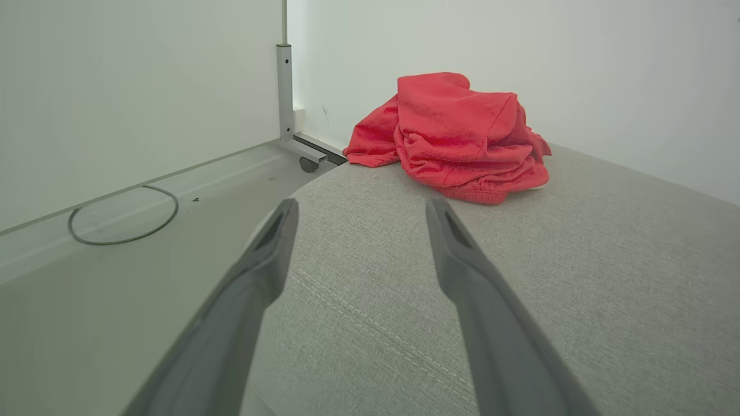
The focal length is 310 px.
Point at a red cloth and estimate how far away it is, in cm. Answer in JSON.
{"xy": [447, 128], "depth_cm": 33.5}
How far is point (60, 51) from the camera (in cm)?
54.9
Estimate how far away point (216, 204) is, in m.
0.884
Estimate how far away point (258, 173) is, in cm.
106.8
